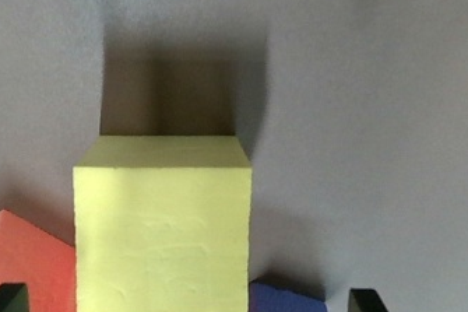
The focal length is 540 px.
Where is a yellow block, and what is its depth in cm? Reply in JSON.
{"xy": [161, 203], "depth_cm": 19.5}
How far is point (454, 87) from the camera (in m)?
0.238
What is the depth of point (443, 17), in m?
0.215
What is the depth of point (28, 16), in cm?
20.8
